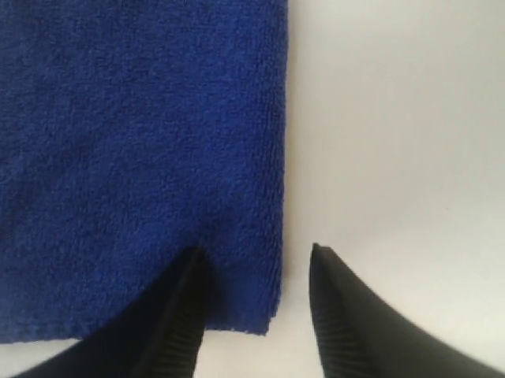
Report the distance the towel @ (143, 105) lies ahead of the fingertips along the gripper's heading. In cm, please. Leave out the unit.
2.7
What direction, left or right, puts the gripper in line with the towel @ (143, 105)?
left
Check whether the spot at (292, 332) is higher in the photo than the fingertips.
no
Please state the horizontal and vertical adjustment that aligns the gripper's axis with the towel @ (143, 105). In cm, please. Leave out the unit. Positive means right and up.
[-3.7, 4.7]
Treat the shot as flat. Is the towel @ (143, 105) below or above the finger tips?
above
